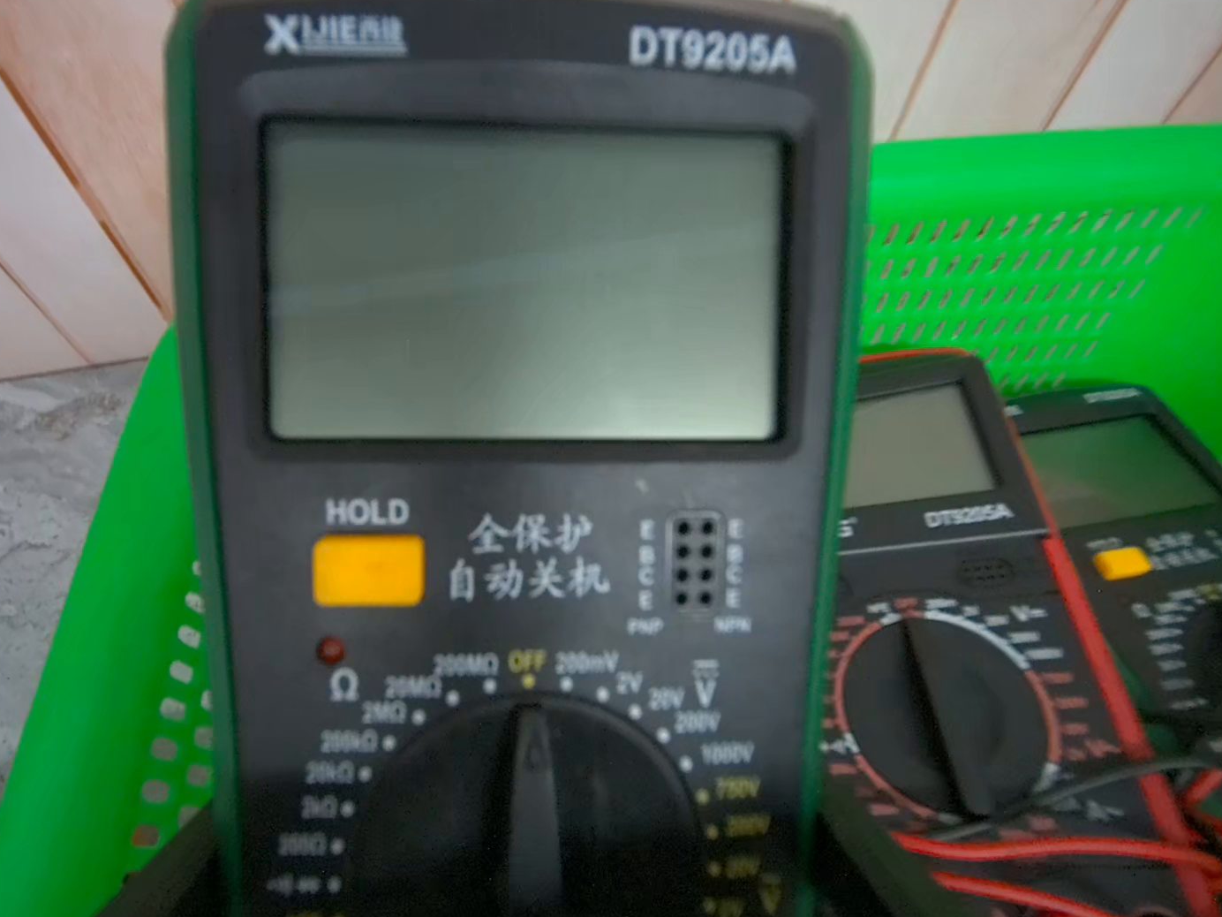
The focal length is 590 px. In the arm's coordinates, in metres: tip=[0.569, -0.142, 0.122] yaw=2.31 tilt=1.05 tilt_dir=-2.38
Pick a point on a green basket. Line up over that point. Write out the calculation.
Green basket: pixel (1067, 166)
Going straight down, the gripper lands at: (523, 795)
Gap right in the picture ≈ 0.159 m
Gap up in the picture ≈ 0.151 m
Picture right, in the arm's axes = (cos(yaw), sin(yaw)) = (cos(2.31), sin(2.31)) = (-0.674, 0.739)
Picture up, in the arm's axes = (-sin(yaw), cos(yaw)) = (-0.739, -0.674)
Move = gap right × picture right + gap up × picture up = 0.159 × (-0.674, 0.739) + 0.151 × (-0.739, -0.674) = (-0.219, 0.016) m
Target = tip + move = (0.569, -0.142) + (-0.219, 0.016) = (0.350, -0.126) m
Length of the move = √((-0.219)² + 0.016²) = 0.220 m
Lined up before the move (within 0.02 m)? 0.220 ≥ 0.02, so no
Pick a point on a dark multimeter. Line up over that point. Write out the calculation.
Dark multimeter: pixel (519, 468)
Going straight down, the gripper lands at: (523, 795)
Gap right in the picture ≈ 0.002 m
Gap up in the picture ≈ 0.026 m
Picture right, in the arm's axes = (cos(yaw), sin(yaw)) = (cos(2.31), sin(2.31)) = (-0.674, 0.739)
Picture up, in the arm's axes = (-sin(yaw), cos(yaw)) = (-0.739, -0.674)
Move = gap right × picture right + gap up × picture up = 0.002 × (-0.674, 0.739) + 0.026 × (-0.739, -0.674) = (-0.021, -0.016) m
Target = tip + move = (0.569, -0.142) + (-0.021, -0.016) = (0.548, -0.158) m
Length of the move = √((-0.021)² + (-0.016)²) = 0.026 m
Lined up before the move (within 0.02 m)? 0.026 ≥ 0.02, so no
